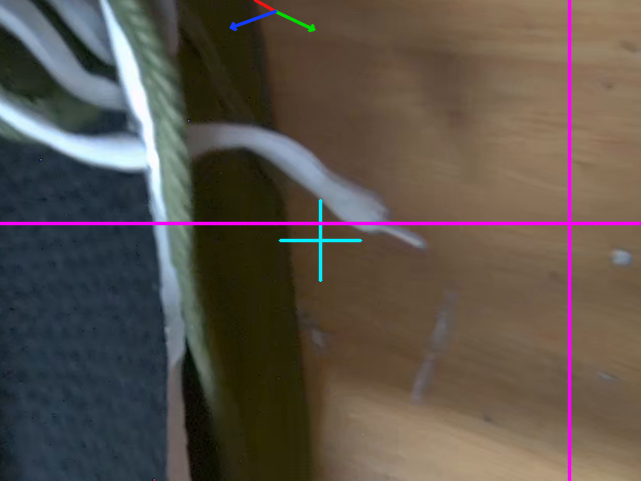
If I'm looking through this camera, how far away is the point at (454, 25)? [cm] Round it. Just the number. 17
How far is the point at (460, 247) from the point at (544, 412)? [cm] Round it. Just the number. 5
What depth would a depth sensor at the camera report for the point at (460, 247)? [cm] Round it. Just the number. 16
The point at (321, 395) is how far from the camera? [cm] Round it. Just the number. 16
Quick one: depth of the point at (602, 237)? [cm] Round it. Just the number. 16
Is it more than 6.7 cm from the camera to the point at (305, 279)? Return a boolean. True
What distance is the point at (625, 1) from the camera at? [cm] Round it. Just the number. 17
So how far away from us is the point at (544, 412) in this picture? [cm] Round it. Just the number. 16
